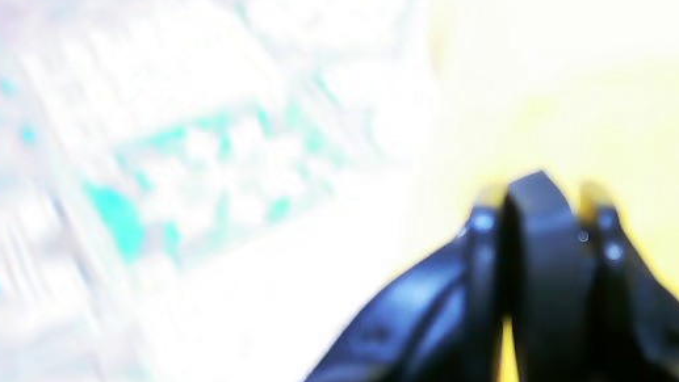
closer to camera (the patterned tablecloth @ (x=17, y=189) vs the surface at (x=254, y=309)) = surface at (x=254, y=309)
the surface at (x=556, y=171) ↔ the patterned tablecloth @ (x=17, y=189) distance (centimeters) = 20
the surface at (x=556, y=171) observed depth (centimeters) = 25
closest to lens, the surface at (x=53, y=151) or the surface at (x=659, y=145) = surface at (x=659, y=145)
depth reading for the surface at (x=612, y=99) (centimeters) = 28
